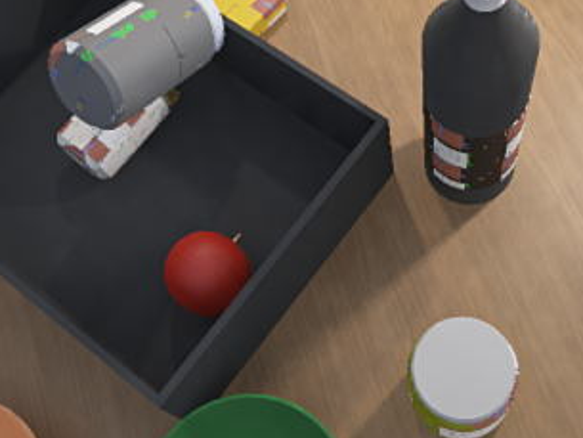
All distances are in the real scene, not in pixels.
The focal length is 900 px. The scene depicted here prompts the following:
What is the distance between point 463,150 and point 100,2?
0.47 metres

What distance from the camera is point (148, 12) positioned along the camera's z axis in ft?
2.55

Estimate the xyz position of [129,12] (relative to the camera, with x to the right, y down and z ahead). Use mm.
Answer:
(-139, -177, 776)

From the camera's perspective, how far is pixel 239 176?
2.956ft

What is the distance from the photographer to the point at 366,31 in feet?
3.08

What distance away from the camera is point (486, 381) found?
704 millimetres

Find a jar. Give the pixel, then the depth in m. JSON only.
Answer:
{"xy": [136, 52], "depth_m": 0.756}

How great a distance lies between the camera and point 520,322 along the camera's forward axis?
815mm

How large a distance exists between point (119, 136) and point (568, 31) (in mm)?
465

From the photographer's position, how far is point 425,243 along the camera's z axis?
853mm

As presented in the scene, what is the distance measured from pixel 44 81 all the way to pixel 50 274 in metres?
0.21

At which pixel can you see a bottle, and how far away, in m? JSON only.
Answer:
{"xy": [476, 87], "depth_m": 0.640}

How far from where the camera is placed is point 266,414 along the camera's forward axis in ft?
2.58

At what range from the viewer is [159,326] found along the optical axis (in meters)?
0.86

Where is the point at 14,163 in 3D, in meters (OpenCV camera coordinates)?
(-0.282, -0.058, 0.942)
